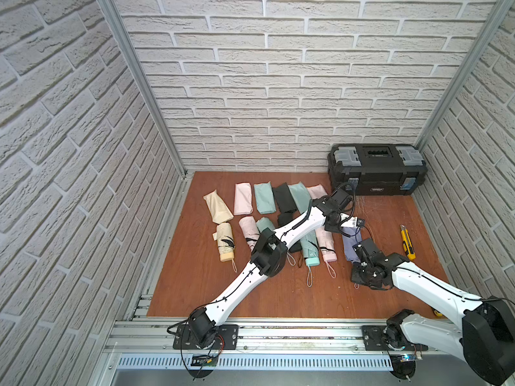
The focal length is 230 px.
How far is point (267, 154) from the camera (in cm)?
119.0
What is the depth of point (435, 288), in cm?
50.9
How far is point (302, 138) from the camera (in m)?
1.121
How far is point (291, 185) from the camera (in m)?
1.160
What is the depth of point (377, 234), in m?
1.006
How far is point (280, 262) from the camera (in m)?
0.666
